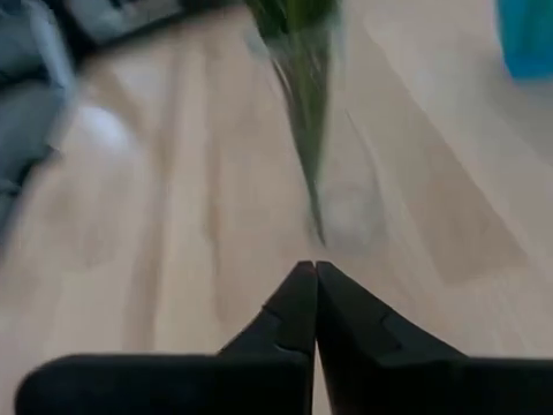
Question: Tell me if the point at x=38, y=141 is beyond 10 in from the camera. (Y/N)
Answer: Y

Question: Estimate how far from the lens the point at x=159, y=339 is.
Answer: 247 mm

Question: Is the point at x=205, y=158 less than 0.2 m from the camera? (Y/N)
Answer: N

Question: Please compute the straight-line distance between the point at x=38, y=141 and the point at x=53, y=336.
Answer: 316 mm

